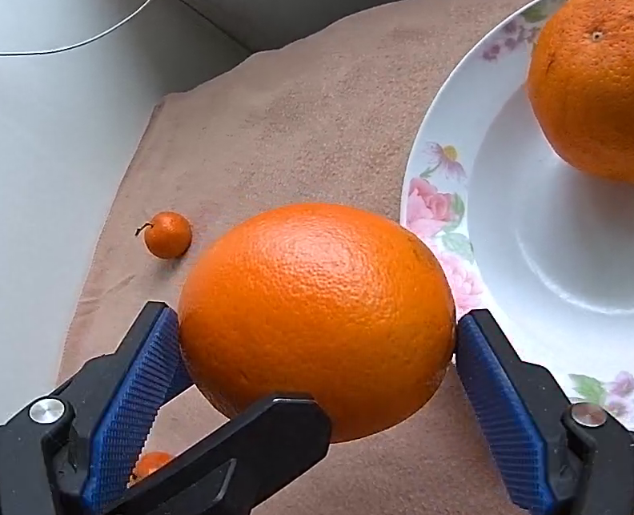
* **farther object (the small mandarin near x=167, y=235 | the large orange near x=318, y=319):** small mandarin
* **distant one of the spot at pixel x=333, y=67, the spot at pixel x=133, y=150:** spot at pixel x=133, y=150
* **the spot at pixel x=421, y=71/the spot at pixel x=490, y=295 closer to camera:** spot at pixel x=490, y=295
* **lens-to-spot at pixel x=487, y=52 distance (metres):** 0.19
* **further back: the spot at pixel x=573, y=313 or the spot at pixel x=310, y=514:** spot at pixel x=310, y=514
